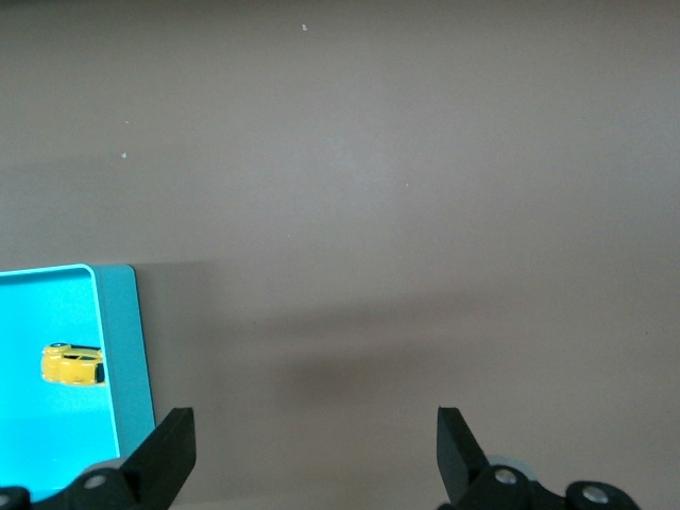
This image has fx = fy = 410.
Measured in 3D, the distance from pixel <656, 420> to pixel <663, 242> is 0.242 m.
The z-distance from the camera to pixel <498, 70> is 0.515 m.
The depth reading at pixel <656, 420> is 0.556 m.
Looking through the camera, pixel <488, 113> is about 0.520 m away.
